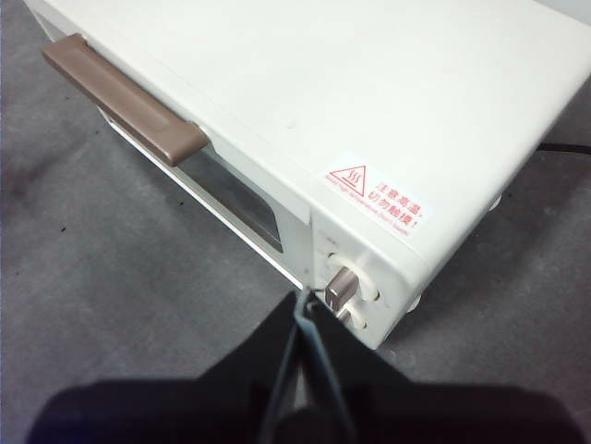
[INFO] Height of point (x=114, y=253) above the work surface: 0 centimetres.
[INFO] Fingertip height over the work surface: 25 centimetres.
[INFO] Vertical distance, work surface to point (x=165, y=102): 19 centimetres.
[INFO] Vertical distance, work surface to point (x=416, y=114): 20 centimetres.
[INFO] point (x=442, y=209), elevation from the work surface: 20 centimetres.
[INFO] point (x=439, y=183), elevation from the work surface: 20 centimetres.
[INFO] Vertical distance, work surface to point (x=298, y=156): 20 centimetres.
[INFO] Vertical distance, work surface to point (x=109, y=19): 20 centimetres.
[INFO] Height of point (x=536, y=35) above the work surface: 19 centimetres.
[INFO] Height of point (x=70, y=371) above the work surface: 0 centimetres.
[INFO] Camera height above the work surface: 38 centimetres.
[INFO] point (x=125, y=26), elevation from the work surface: 20 centimetres.
